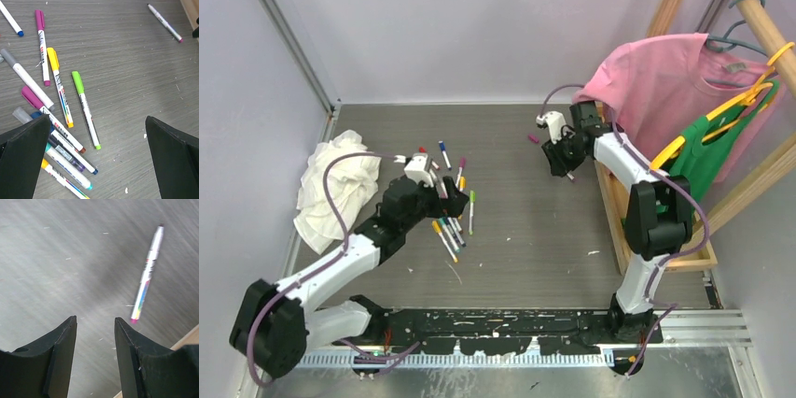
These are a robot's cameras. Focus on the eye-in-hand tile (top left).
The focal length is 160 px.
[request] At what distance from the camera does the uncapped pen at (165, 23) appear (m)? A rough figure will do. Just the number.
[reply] 0.42
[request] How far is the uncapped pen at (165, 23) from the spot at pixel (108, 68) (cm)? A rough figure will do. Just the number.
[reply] 22
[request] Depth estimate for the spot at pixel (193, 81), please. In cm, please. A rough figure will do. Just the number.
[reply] 41
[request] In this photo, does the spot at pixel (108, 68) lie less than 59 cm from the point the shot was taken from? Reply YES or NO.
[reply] YES
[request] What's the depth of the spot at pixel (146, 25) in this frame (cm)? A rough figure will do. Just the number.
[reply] 40
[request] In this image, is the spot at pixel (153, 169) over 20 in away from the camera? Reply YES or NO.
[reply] NO
